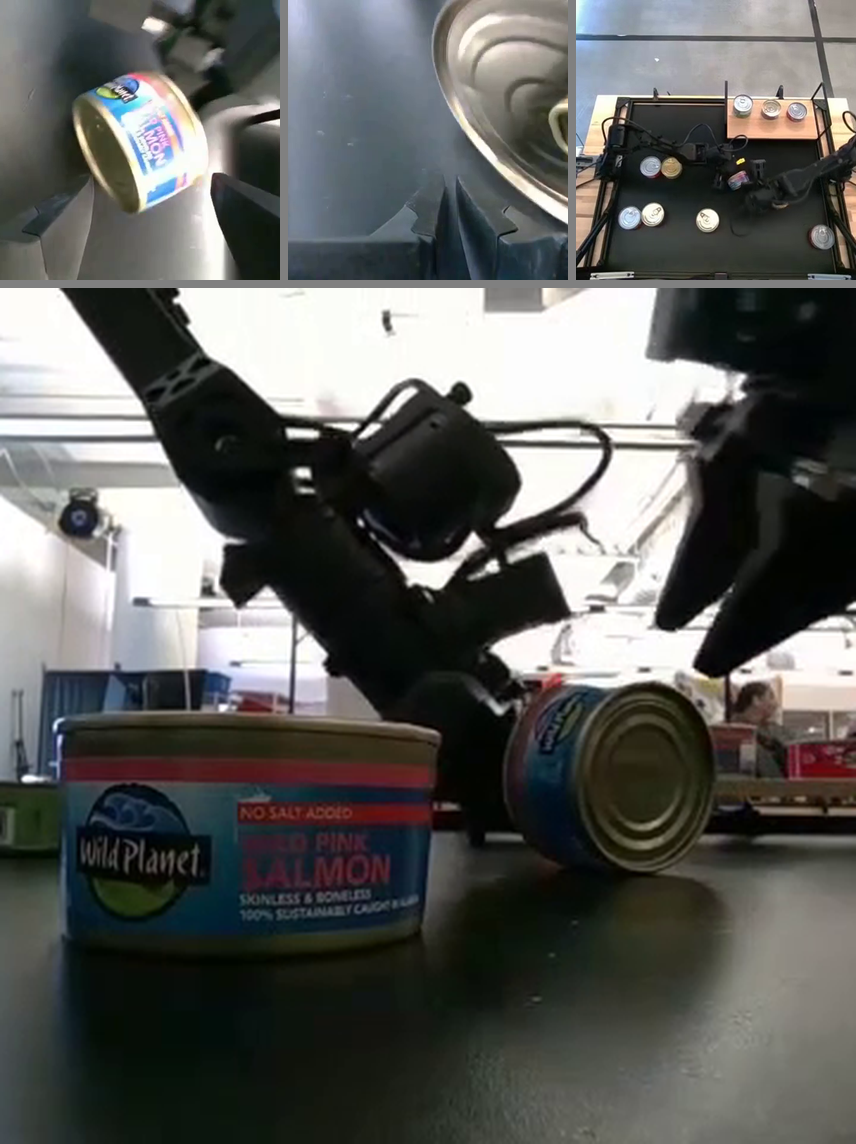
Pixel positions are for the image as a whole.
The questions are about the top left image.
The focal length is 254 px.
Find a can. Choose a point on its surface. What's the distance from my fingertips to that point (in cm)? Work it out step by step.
Where the fingertips would meet: at (157, 185), depth ≈ 10.9 cm
Can: at (139, 140), depth ≈ 12.0 cm
Forward = object depth − fingertip depth = 12.0 − 10.9 = 1.1 cm
Right of the fingertips ≈ -0.7 cm
Down from the fingertips ≈ -1.9 cm
Distance = √(forward² + right² + down²) = √(1.1² + (-0.7)² + (-1.9)²) = 2.3 cm
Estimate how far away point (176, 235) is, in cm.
22.3
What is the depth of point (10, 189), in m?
0.163
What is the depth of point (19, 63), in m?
0.174
